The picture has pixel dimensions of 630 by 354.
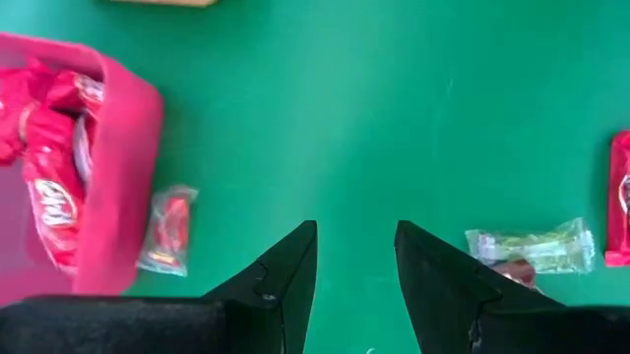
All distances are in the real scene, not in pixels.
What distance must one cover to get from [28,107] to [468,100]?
31.2cm

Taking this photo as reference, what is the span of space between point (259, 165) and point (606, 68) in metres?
0.248

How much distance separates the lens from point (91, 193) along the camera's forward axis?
0.188m

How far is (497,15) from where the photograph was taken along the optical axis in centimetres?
21.7

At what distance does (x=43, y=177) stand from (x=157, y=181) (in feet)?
0.231

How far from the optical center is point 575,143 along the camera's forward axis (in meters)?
0.215

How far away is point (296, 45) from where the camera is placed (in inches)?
9.27

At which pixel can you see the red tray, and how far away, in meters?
(121, 177), 0.213 meters

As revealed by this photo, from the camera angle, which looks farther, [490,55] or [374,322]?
[374,322]

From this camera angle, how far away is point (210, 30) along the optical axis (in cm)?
24.3

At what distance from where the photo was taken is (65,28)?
258mm

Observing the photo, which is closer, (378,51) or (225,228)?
(378,51)

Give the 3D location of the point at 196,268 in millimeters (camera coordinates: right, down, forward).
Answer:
(-98, 72, 255)

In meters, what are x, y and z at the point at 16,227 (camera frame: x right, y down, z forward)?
(-0.254, 0.040, 0.266)

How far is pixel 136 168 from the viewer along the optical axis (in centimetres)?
22.7

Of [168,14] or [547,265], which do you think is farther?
[168,14]

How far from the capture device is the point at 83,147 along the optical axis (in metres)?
0.230

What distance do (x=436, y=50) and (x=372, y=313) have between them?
7.76 inches
